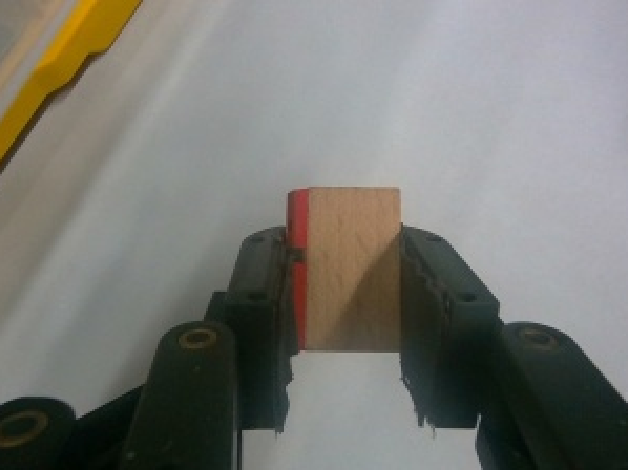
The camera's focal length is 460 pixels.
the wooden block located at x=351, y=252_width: 0.7 inches
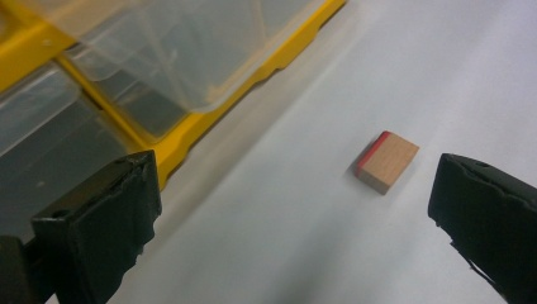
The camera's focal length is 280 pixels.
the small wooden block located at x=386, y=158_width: 0.9 inches
